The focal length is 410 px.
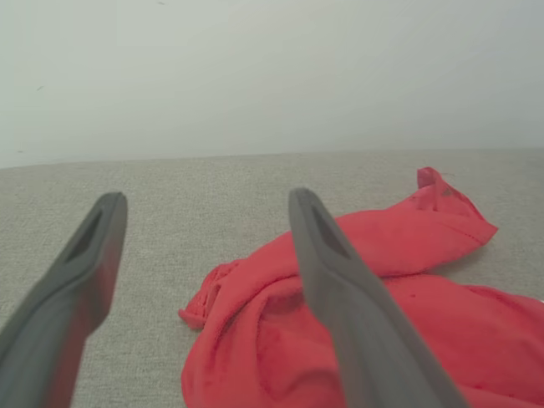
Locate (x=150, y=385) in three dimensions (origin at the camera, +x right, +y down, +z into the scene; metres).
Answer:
(-0.069, 0.104, 0.234)

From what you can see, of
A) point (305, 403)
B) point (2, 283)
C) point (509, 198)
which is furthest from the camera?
point (509, 198)

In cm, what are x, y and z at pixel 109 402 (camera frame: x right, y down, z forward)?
(-9.0, 11.0, 22.4)

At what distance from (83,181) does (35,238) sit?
4.34 inches

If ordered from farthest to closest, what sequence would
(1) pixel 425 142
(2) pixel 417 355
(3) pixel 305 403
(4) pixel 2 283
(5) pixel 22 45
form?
1. (1) pixel 425 142
2. (5) pixel 22 45
3. (4) pixel 2 283
4. (3) pixel 305 403
5. (2) pixel 417 355

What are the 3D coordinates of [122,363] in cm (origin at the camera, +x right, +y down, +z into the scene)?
(-9.0, 9.6, 24.4)

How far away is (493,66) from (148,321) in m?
0.649

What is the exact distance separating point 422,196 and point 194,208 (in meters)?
0.198

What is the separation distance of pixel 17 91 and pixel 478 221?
0.648m

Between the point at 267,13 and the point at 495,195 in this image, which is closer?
the point at 495,195

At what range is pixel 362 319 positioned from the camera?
0.072 meters

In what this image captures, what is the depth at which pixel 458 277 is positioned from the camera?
0.313 m

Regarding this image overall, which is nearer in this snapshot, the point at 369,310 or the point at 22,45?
the point at 369,310

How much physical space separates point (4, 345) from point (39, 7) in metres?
0.635

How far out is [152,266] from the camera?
312 mm

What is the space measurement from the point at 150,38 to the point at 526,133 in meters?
0.641

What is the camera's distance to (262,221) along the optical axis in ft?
1.199

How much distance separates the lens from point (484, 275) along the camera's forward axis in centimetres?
31.6

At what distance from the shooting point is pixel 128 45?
1.896 feet

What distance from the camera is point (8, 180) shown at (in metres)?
0.448

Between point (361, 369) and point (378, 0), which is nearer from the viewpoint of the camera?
point (361, 369)

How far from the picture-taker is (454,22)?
2.019ft

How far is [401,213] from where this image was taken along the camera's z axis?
31.8cm
